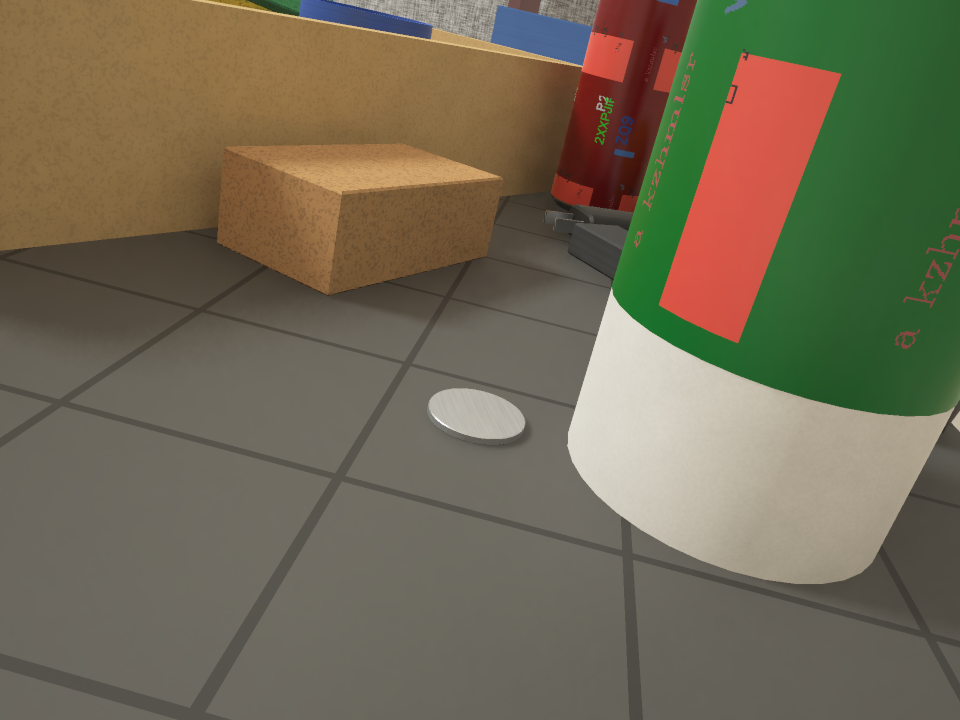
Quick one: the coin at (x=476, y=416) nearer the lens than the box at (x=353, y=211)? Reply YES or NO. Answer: YES
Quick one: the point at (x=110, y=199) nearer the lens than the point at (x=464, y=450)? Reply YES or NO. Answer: NO
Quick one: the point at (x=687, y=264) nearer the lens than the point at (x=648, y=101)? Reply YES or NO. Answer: YES
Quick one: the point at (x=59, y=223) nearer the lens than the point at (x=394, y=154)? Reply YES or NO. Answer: YES
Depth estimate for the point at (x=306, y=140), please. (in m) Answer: 0.298 metres
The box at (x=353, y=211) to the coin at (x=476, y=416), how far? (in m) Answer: 0.086 metres
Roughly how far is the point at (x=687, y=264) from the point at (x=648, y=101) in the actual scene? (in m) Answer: 0.290 metres
